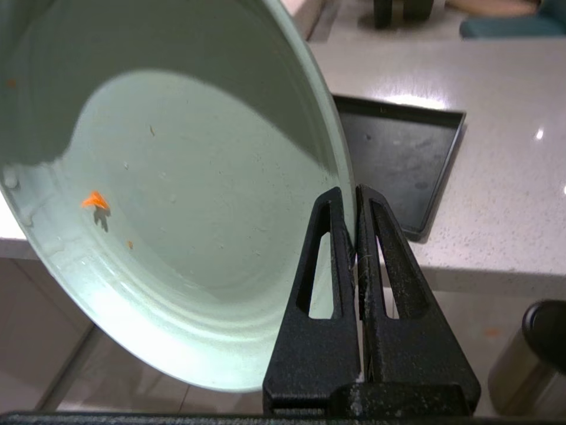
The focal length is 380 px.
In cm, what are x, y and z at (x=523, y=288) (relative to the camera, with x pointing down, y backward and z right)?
(6.8, -32.0, 21.5)

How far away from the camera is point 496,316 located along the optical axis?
1.184m

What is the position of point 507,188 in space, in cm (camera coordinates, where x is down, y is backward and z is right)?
(-2.7, -39.0, 24.2)

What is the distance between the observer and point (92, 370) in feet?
4.085

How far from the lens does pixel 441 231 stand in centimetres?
35.7

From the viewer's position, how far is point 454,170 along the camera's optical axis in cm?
42.2

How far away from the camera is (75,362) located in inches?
49.43

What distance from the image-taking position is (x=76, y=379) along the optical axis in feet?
4.048

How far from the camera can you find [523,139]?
451 millimetres

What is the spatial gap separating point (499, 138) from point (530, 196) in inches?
4.52

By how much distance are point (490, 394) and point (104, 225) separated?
1.160 meters

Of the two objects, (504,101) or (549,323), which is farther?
(549,323)

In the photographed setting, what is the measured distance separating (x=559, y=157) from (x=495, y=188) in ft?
0.346

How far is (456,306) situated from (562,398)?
454 millimetres

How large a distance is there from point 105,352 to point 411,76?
1241 millimetres

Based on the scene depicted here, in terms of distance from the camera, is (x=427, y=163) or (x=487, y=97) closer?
(x=427, y=163)

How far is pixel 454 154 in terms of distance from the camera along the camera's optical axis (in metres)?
0.445

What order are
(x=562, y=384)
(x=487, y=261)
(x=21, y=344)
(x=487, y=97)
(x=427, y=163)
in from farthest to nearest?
(x=21, y=344), (x=562, y=384), (x=487, y=97), (x=427, y=163), (x=487, y=261)

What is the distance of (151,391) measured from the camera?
1165mm

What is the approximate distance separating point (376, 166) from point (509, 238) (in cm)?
16.6

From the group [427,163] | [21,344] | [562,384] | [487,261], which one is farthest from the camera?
[21,344]

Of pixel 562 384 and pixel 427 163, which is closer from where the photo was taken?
pixel 427 163

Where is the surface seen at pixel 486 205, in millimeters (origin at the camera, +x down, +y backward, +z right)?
(-7, -374, 210)
